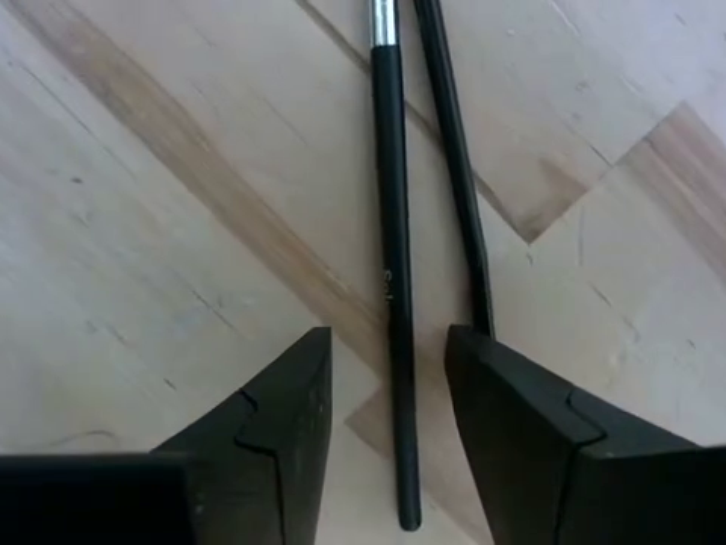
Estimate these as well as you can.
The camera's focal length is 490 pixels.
**What's the length of the vector from the spot at <217, 165> to the thin black brush at <389, 180>? (in centimeters) Leave out the unit.**
3.5

**How far off is the thin black brush at <389, 180> from whoever took this picture? (in centimeters) Leave out the unit.**
9.7

**Which is closer: the spot at <3, 185>, the spot at <283, 385>?**
spot at <283, 385>

**Compute the depth of the spot at <283, 79> in camera coordinates. (in centimeters) Leave out the unit.**
9.6

**What's the camera's distance to the spot at <372, 521>? (in centimeters) Leave out the unit.**
11.2

**The spot at <217, 165> is how far from the camera? (in centimeters) Leave out the unit.**
9.9

**The spot at <210, 367> is how far from the camera? (in centimeters) Leave out the unit.**
10.6

